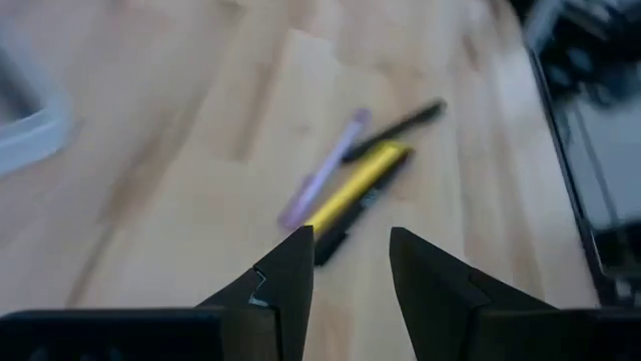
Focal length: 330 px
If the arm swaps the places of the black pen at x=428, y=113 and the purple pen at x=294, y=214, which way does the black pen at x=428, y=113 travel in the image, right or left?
Left
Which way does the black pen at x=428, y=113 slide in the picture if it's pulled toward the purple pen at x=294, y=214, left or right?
Left
